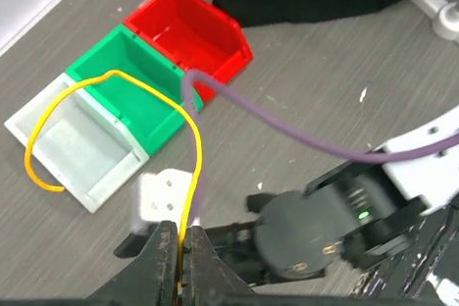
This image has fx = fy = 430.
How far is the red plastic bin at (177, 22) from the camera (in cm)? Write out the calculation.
Actual size ≈ 19.2 cm
Opposite edges: (147, 1), (242, 68)
Size in the image = √((242 - 147)² + (68 - 1)²) = 116 px
Depth = focal length × actual size / size in the image = 430 × 19.2 / 116 = 71.2 cm
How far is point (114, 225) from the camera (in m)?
0.644
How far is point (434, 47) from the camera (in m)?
0.717
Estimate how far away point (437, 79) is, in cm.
69.5
